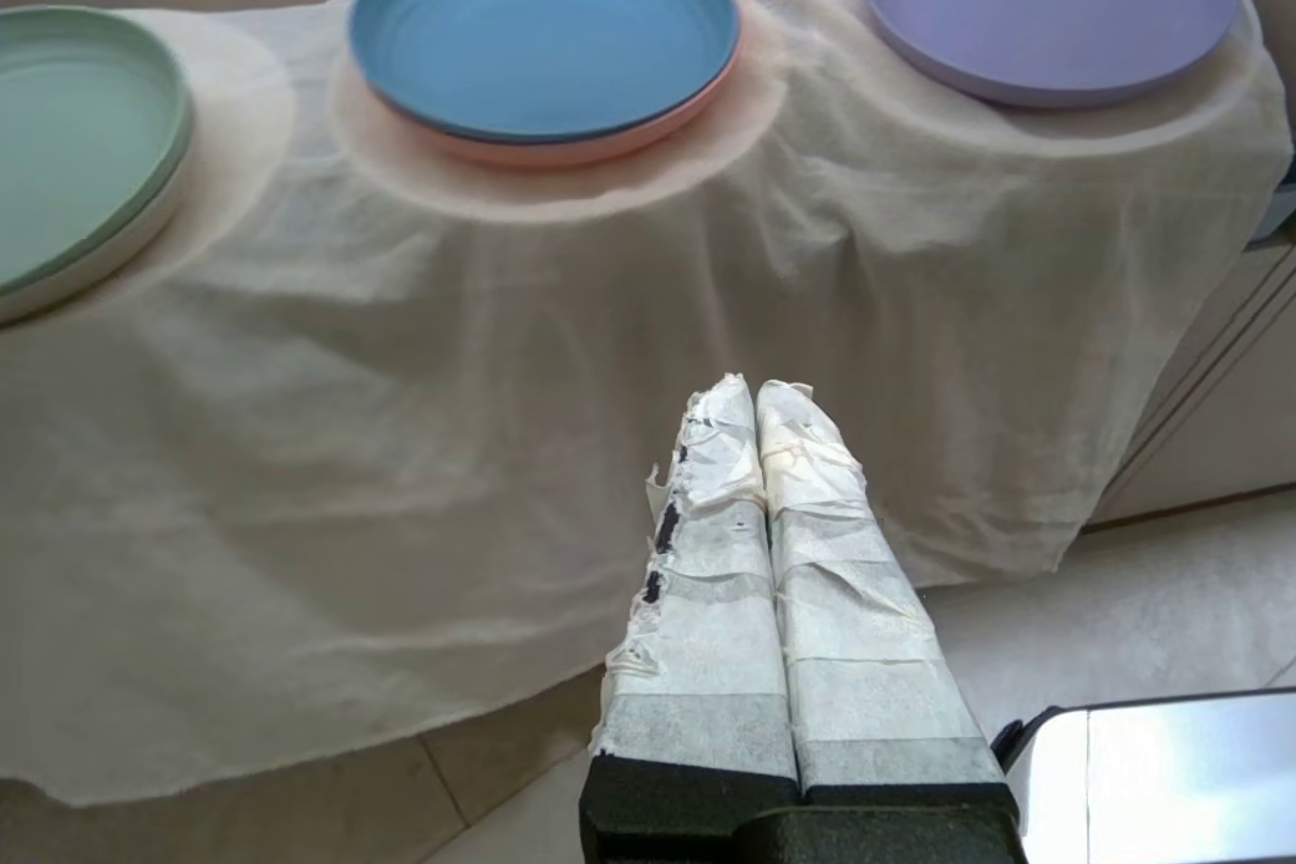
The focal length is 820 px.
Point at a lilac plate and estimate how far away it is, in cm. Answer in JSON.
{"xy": [1047, 54], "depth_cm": 43.2}
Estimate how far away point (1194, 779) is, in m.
0.471
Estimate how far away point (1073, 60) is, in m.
0.426
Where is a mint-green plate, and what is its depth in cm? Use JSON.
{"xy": [40, 103], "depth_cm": 39.6}
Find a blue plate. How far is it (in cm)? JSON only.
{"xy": [511, 70], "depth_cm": 41.5}
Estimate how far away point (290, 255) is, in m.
0.364
